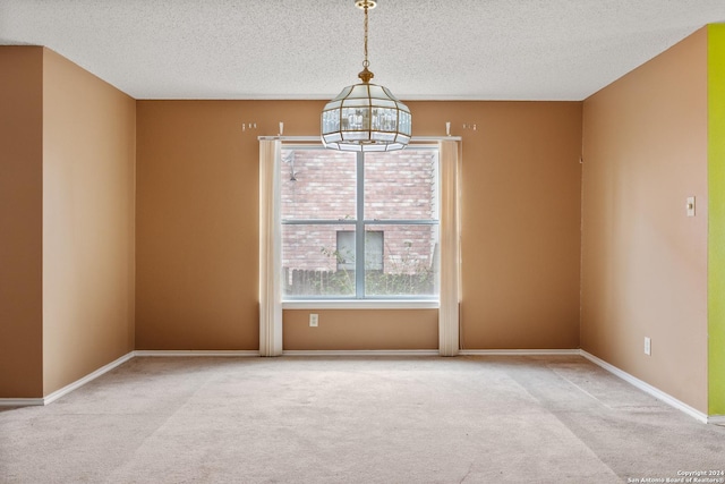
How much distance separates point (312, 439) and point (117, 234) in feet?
9.87

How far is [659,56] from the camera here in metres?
4.20

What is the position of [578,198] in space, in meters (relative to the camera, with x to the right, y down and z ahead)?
(2.14, -0.43, 5.71)

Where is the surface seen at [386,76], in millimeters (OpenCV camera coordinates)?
(205, -1392, 4844)

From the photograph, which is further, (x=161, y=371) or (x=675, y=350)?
(x=161, y=371)

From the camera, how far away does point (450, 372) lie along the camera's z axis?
4.99m

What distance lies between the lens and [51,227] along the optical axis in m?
4.14

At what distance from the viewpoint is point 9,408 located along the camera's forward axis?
394cm

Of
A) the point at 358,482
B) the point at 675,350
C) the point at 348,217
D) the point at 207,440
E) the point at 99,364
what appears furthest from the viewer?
the point at 348,217

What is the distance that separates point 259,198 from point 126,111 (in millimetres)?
1484

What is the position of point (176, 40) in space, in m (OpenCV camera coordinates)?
(-1.27, -1.37, 3.92)

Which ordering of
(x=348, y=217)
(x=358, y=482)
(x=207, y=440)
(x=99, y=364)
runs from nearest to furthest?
(x=358, y=482) < (x=207, y=440) < (x=99, y=364) < (x=348, y=217)

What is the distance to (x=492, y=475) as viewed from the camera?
287 cm

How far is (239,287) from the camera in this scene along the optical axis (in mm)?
5684

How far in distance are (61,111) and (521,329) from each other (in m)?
4.47

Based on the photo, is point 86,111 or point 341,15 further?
point 86,111

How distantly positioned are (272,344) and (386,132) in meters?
3.21

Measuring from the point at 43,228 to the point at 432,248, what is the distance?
345cm

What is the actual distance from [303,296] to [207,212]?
1.25m

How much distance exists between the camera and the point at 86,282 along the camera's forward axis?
4703 millimetres

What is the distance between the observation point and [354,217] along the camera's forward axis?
5.83 m

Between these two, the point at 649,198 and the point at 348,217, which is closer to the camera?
the point at 649,198

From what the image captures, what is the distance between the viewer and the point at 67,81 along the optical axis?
437 centimetres
